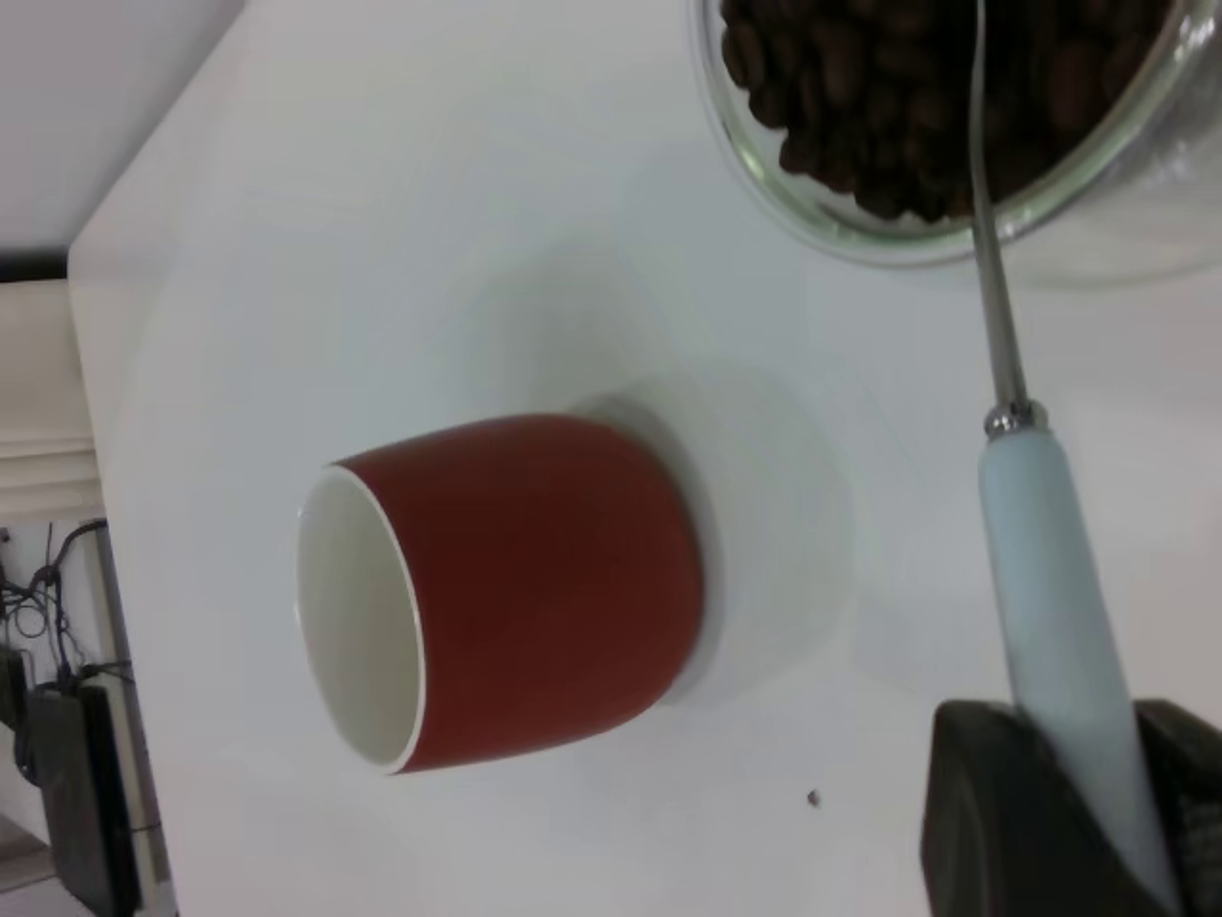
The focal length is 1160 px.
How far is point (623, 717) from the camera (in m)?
0.320
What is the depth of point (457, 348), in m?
0.410
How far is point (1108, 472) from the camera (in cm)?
22.3
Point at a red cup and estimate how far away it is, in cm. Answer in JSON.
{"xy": [499, 572], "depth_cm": 27.8}
